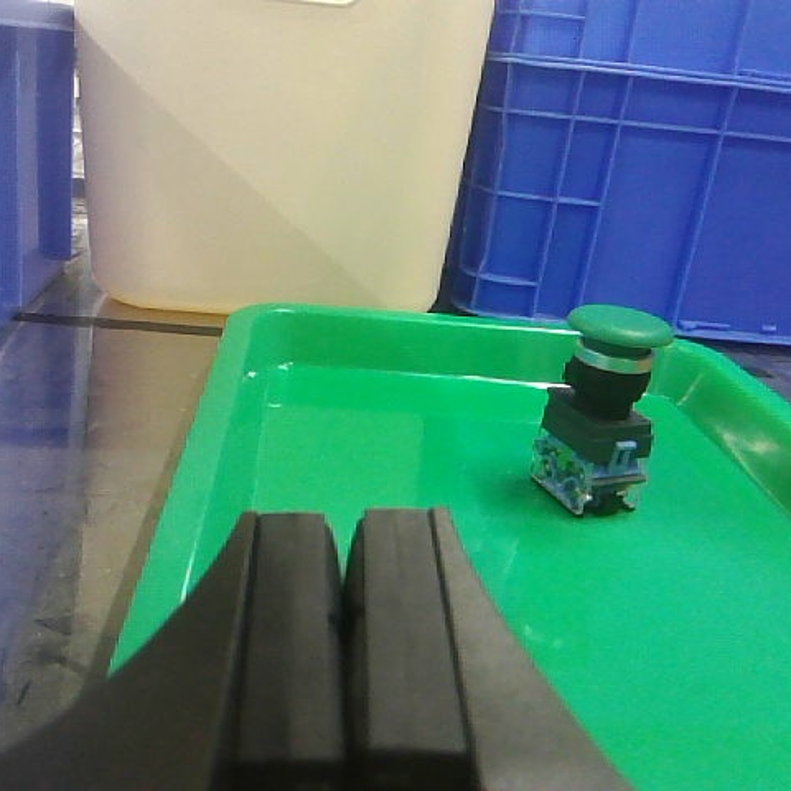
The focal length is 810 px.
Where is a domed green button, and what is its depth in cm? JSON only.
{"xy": [612, 325], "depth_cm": 29.1}
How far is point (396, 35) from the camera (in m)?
0.43
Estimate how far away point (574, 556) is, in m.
0.29
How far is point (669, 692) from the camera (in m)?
0.23
